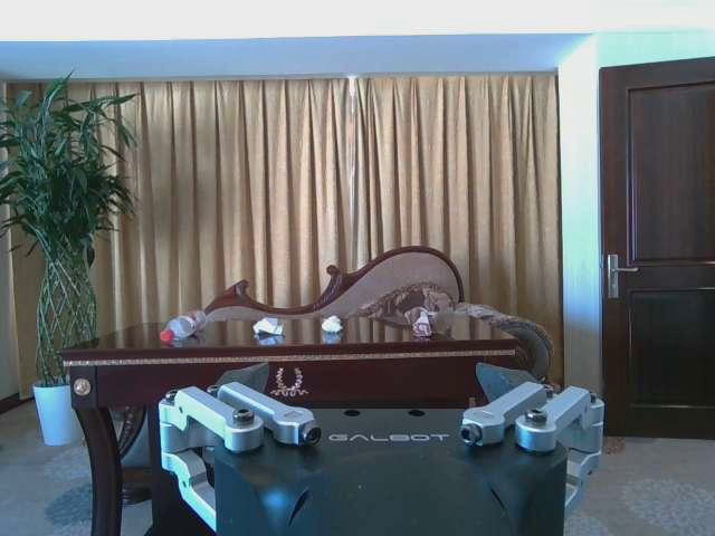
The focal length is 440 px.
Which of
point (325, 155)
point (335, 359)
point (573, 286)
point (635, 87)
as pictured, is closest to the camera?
point (335, 359)

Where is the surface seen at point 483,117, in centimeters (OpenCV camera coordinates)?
(98.8, -115.8, 329.5)

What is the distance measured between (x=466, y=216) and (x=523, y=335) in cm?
161.1

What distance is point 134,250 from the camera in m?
3.216

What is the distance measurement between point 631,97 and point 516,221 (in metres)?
1.172

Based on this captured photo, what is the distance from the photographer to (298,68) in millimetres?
2906

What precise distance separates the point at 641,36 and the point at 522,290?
1766mm

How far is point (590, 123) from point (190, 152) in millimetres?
2668

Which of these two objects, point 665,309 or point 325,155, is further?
point 325,155

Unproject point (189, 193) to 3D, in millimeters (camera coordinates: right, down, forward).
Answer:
(-1208, -569, 3225)

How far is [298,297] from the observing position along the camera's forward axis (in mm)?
3278

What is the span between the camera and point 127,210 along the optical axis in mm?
3124

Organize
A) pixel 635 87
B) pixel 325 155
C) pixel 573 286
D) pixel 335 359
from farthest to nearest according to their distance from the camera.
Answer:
1. pixel 325 155
2. pixel 573 286
3. pixel 635 87
4. pixel 335 359

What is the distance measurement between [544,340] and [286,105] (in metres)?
2.429

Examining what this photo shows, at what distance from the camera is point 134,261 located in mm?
3221

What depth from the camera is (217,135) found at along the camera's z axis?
10.554ft

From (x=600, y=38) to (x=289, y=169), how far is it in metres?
2.113

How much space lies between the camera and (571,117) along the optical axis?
8.988ft

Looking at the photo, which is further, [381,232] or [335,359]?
[381,232]

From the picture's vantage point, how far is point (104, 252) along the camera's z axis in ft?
10.522

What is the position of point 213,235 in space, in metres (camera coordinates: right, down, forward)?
(-1.031, -0.264, 3.246)

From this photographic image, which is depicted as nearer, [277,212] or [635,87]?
[635,87]

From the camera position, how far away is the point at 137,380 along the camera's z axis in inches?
44.09
